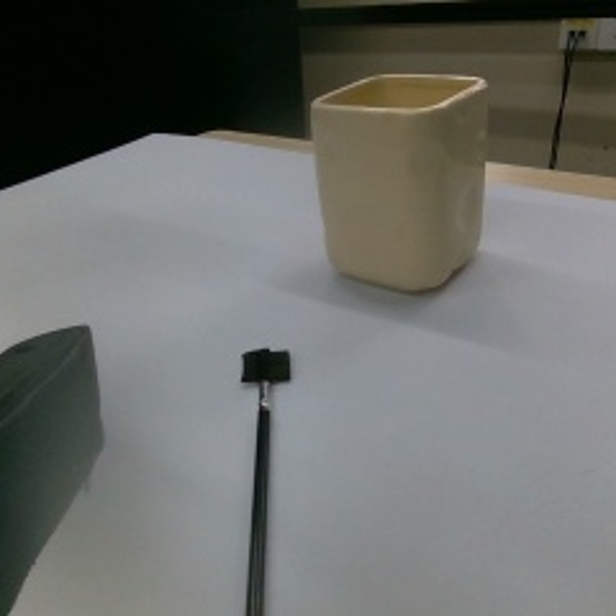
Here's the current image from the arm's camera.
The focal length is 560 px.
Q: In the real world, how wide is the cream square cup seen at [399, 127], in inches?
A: About 3.8 inches.
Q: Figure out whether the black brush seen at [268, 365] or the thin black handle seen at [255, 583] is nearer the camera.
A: The thin black handle, by the look of it.
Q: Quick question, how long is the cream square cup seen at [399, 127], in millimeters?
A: Roughly 136 millimeters.
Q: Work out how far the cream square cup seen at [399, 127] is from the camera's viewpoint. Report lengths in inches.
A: 11.0 inches.
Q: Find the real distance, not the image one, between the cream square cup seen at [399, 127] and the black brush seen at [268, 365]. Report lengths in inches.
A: Just about 5.5 inches.
